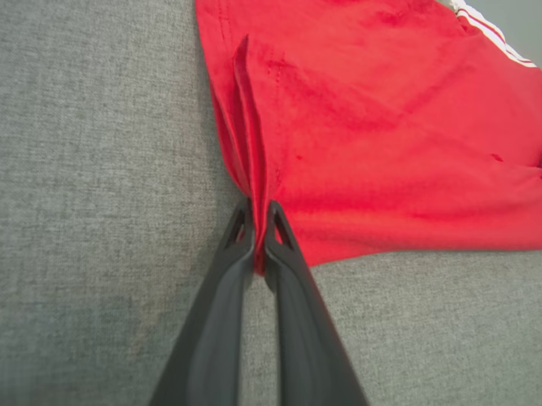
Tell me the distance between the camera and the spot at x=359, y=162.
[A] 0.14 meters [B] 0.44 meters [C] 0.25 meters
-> A
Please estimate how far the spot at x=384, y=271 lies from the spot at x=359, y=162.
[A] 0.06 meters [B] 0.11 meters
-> A
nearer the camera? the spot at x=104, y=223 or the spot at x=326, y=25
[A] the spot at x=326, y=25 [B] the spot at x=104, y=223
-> B
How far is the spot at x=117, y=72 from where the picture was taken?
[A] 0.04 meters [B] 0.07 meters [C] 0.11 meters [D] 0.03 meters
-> C
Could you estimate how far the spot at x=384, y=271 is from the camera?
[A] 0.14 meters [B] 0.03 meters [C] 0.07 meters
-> A
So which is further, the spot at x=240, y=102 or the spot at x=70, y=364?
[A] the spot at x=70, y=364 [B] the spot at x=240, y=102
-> B
